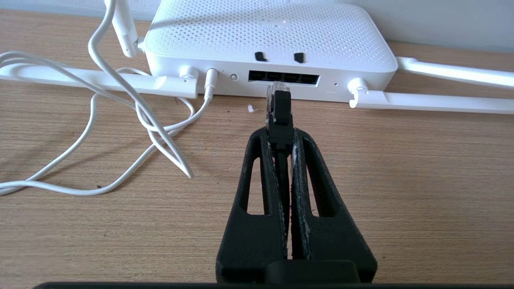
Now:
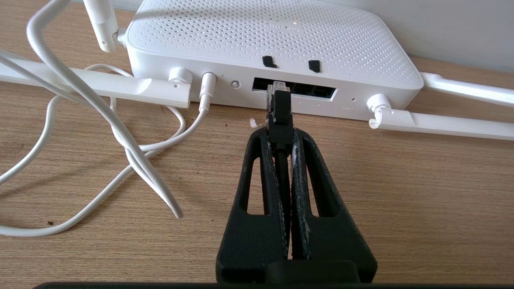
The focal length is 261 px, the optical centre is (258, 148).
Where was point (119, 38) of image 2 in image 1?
[139, 46]
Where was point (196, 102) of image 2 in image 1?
[203, 94]
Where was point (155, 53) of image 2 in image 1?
[168, 56]
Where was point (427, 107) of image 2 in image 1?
[410, 88]
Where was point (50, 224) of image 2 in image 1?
[99, 187]
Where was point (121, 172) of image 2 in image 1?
[146, 149]
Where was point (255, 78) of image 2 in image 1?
[250, 71]
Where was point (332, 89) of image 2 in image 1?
[316, 76]
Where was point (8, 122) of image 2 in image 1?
[61, 116]
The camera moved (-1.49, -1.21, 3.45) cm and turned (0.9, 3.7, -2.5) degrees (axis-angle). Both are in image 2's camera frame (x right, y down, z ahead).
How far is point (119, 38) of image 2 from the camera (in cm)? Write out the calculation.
In image 1: (139, 46)
Lens distortion: small
Without the rotation = (139, 46) rotated by (-0.9, -3.7, 2.5) degrees = (123, 42)
Parallax in x = 123 - 119 = 4 px, too small to triangulate
Estimated depth ≈ 16.9 cm
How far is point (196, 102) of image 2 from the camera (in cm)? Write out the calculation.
In image 1: (203, 94)
Lens distortion: small
Without the rotation = (203, 94) rotated by (-0.9, -3.7, 2.5) degrees = (188, 95)
Parallax in x = 188 - 196 = -8 px, too small to triangulate
Estimated depth ≈ 17.9 cm
